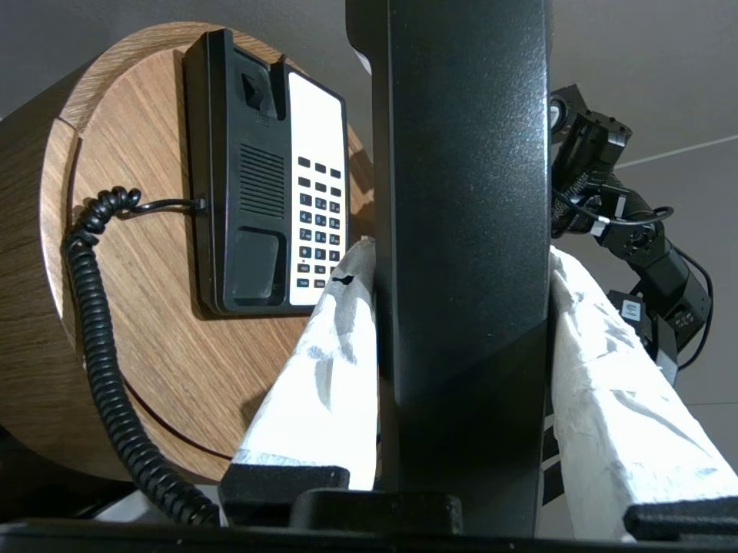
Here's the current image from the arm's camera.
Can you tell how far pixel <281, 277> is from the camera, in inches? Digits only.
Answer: 16.3
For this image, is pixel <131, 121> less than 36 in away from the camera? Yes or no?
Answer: yes
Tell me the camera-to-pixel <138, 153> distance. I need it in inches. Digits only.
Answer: 14.7
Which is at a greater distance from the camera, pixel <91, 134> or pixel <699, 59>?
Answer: pixel <699, 59>
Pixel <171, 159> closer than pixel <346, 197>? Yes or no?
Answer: yes
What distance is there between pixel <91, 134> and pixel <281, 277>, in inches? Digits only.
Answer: 6.3
